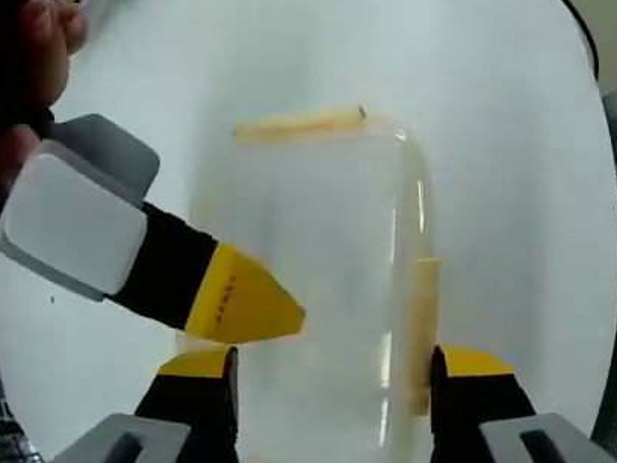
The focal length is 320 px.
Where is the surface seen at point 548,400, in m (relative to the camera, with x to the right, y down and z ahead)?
(0.144, 0.113, 0.139)

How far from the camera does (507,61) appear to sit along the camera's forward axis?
0.542ft

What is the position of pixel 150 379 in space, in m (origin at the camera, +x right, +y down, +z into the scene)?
(-0.154, 0.142, 0.257)

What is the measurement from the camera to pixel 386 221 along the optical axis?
189 mm

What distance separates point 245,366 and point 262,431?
2.18 inches

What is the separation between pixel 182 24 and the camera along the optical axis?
0.957 ft

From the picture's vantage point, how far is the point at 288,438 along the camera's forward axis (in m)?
0.201

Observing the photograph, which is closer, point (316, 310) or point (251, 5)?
point (316, 310)

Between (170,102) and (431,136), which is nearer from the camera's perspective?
(431,136)

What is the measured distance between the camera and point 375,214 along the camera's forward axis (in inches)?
7.54

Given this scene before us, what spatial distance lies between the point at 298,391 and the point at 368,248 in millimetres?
109

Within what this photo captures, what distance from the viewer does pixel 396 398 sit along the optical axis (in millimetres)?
176

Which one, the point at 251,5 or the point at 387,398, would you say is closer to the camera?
the point at 387,398

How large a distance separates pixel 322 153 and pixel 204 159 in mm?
103

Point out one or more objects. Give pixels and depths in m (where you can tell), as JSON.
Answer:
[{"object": "clear plastic container", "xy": [327, 303]}, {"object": "smooth white tabletop", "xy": [372, 2], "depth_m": 0.206}]

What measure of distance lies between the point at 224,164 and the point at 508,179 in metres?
0.201

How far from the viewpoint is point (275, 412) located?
20.6cm

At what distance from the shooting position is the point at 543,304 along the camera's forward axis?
148 millimetres
